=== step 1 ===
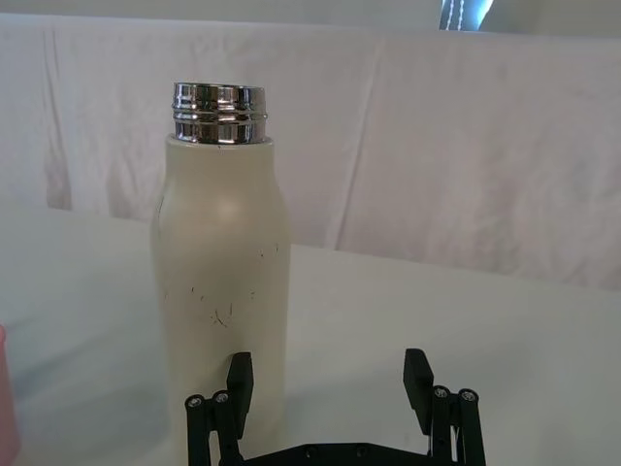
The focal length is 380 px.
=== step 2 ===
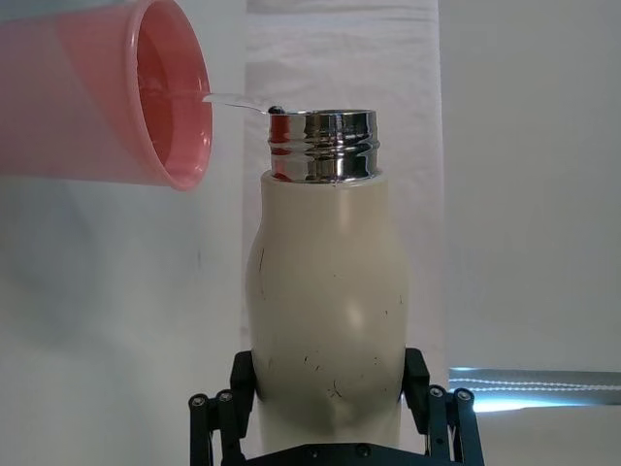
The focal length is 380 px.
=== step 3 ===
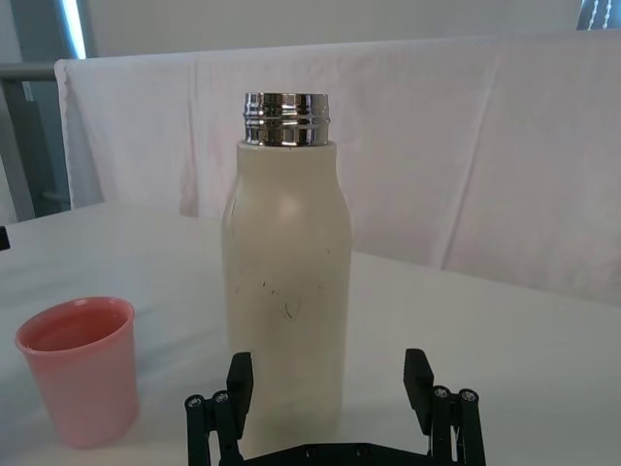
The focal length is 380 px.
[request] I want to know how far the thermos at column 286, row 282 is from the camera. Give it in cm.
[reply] 14.7 centimeters.
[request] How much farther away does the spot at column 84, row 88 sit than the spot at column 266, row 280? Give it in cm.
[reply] 74.9 centimeters.
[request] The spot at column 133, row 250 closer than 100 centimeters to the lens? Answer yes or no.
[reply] Yes.
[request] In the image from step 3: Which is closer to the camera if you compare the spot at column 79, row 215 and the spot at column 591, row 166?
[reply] The spot at column 591, row 166.
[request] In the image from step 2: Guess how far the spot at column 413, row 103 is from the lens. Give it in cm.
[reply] 62.8 centimeters.
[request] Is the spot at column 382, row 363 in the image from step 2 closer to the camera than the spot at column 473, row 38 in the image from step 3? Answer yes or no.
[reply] Yes.
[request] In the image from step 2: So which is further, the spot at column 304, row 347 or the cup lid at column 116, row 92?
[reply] The spot at column 304, row 347.
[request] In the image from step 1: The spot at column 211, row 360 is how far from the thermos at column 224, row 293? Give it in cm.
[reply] 3.5 centimeters.
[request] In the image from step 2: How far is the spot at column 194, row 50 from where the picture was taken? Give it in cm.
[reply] 16.1 centimeters.
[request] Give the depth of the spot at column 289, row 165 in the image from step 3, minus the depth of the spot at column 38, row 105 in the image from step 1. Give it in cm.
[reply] -55.0 centimeters.
